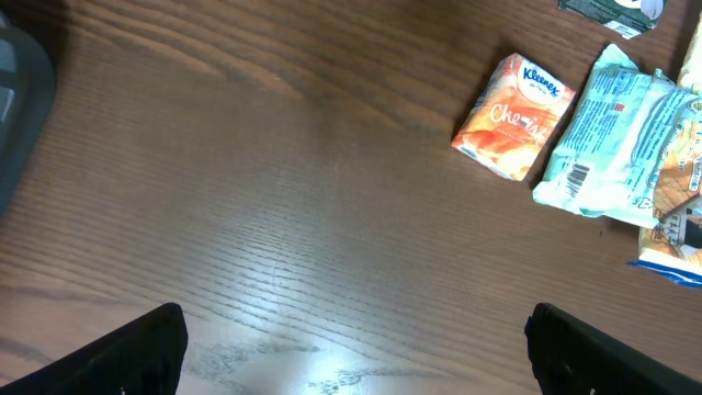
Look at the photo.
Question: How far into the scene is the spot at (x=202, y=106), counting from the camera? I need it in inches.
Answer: 10.2 inches

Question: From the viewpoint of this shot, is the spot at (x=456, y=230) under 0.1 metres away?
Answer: no

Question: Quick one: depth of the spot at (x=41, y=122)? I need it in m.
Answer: 0.250 metres

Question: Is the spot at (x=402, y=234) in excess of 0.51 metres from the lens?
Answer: no

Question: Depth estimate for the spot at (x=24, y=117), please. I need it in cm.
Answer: 23.1 centimetres

